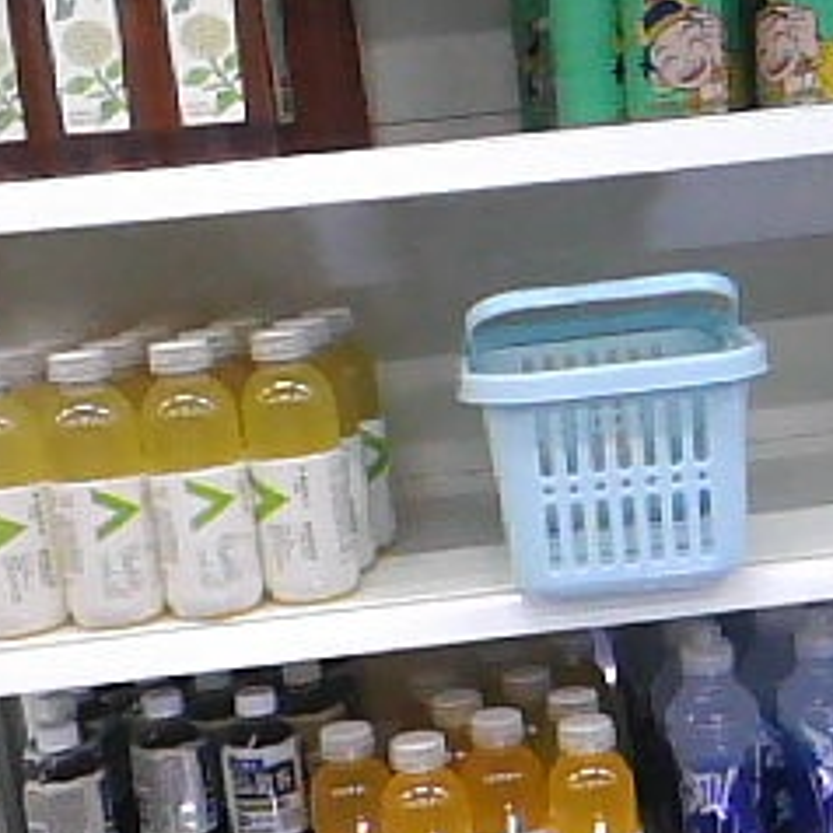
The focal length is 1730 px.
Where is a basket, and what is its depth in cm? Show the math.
Pixel: (614, 477)
Edges: (487, 454), (748, 426)
Size in pixels = √((748 − 487)² + (454 − 426)²) = 262 px
Physical size ≈ 16.4 cm
Distance = focal length × physical size / size in pixels = 1730 × 16.4 / 262 = 108.3 cm
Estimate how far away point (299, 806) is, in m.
1.28
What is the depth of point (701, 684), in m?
1.26
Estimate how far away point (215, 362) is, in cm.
116.7
